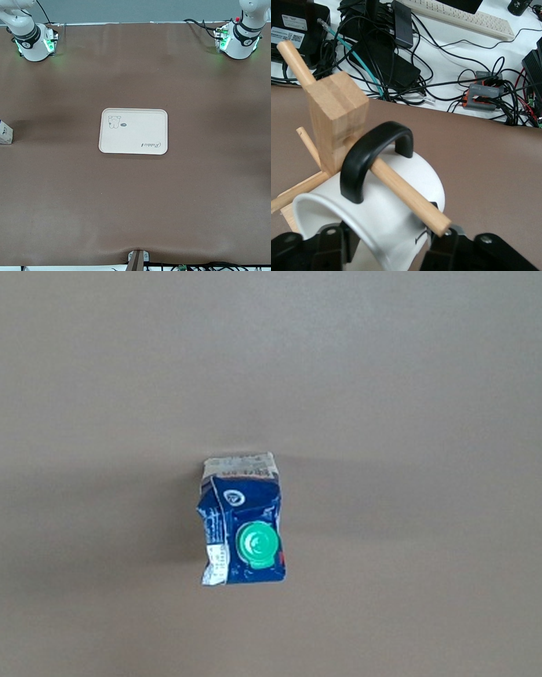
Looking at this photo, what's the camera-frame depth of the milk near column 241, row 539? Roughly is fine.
~40 cm.
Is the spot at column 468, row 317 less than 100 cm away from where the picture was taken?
Yes.
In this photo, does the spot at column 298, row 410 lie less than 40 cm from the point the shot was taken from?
No.
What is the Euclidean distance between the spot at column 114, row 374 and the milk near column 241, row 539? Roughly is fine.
~27 cm.
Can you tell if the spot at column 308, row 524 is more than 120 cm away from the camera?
No.
